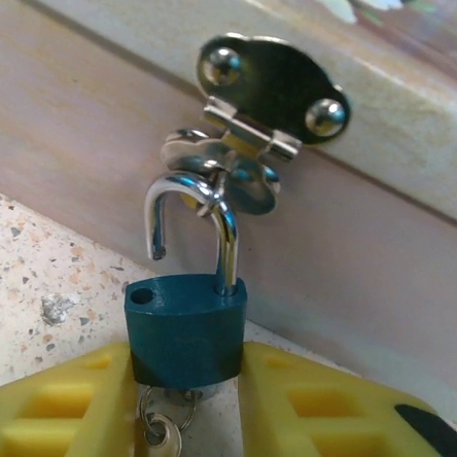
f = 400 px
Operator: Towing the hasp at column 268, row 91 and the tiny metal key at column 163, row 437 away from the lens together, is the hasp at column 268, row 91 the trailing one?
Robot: yes
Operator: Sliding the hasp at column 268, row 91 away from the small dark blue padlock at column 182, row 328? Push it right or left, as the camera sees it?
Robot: right
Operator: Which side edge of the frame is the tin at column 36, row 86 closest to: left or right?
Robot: left
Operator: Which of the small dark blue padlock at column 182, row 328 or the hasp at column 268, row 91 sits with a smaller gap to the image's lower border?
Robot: the small dark blue padlock
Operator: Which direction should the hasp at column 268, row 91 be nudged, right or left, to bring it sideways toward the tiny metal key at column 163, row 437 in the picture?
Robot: left
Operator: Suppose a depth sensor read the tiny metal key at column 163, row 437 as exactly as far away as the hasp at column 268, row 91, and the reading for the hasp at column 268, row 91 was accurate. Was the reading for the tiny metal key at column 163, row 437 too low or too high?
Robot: too low
